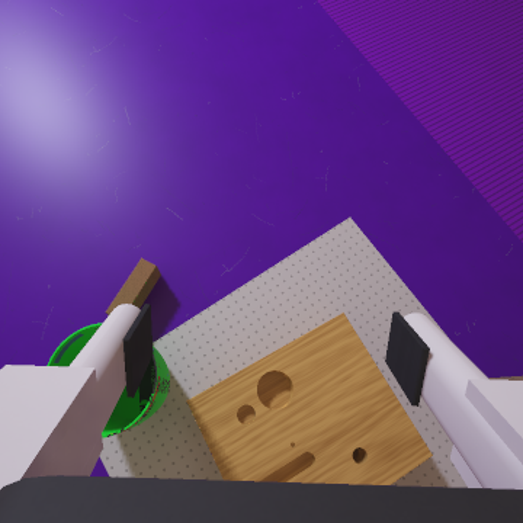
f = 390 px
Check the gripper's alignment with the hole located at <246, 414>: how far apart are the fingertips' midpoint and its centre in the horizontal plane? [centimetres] 4
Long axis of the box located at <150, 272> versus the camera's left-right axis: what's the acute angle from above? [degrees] 63
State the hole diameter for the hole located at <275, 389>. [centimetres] 4
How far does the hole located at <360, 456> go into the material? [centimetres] 3
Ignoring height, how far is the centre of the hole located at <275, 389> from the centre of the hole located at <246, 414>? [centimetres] 4
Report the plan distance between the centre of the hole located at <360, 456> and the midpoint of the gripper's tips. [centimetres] 14
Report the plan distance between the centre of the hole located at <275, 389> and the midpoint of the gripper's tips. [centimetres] 4
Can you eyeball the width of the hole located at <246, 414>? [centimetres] 2
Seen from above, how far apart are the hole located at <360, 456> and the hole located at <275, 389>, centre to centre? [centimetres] 10
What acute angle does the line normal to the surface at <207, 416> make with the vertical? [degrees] 0
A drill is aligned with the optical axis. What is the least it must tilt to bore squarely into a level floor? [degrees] 20
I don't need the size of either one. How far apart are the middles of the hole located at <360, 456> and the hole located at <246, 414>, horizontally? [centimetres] 11
